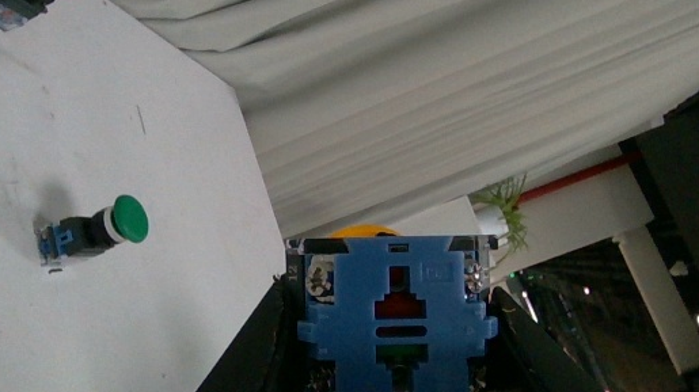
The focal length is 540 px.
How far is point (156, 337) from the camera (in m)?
0.494
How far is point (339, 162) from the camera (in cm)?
123.8
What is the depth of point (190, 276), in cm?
59.2
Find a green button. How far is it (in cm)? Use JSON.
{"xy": [129, 213], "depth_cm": 40.2}
